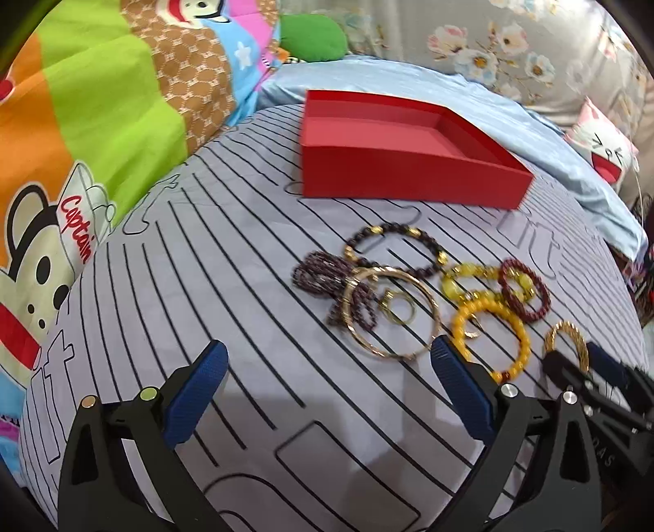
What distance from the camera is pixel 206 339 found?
12.7 cm

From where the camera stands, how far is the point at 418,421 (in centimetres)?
10.4

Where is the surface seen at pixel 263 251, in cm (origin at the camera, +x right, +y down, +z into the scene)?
(-4.4, -1.0, 16.9)

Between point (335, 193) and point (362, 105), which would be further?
point (362, 105)

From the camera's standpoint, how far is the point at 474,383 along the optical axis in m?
0.070

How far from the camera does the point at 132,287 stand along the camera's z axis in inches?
5.61

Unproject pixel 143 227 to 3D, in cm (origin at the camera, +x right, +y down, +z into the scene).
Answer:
(-16.3, -3.4, 17.9)

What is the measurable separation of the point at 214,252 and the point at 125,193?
159mm

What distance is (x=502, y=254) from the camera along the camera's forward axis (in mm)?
180

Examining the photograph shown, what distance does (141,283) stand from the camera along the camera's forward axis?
0.145 meters

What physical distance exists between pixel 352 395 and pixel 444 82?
3.539 ft

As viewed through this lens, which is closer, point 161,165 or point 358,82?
point 161,165

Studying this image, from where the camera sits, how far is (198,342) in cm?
12.5

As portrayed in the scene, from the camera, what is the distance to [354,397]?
11.3 centimetres

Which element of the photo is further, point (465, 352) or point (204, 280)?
point (204, 280)

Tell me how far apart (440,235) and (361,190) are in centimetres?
7.5

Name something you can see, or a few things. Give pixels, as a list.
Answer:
- thin gold hoop bangle [393,313]
- cartoon monkey quilt [82,123]

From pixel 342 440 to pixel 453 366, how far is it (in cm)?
6.2
